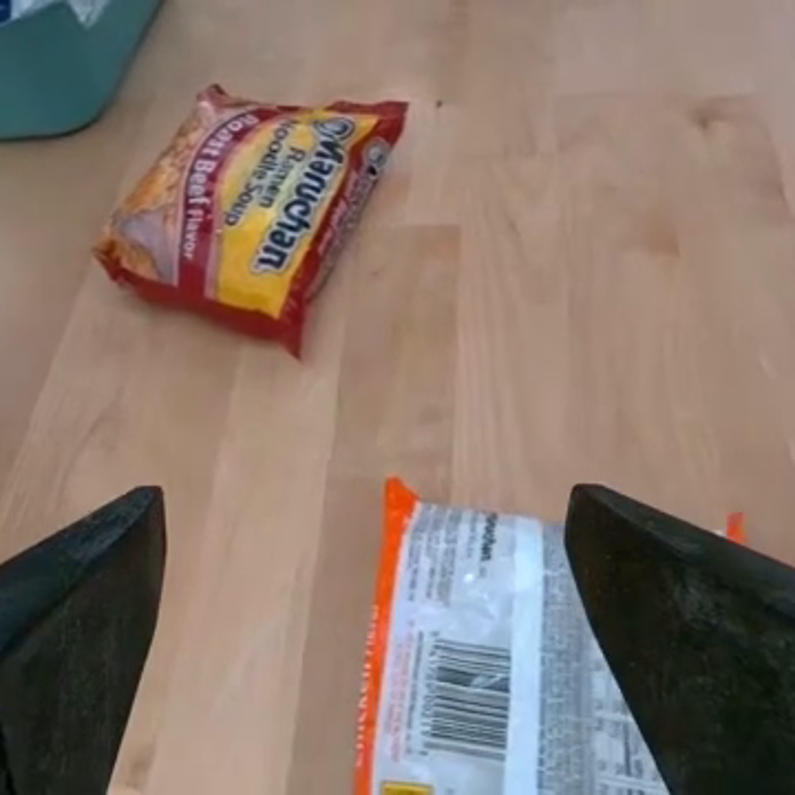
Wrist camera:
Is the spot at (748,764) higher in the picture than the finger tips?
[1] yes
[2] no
2
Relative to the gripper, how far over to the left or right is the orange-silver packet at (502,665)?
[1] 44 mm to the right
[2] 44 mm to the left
1
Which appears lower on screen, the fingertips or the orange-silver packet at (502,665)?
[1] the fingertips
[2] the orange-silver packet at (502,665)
2
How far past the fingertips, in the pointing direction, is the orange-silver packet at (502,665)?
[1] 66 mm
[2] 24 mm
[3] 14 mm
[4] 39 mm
1
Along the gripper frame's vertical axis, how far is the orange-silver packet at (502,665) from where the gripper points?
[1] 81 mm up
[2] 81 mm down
2
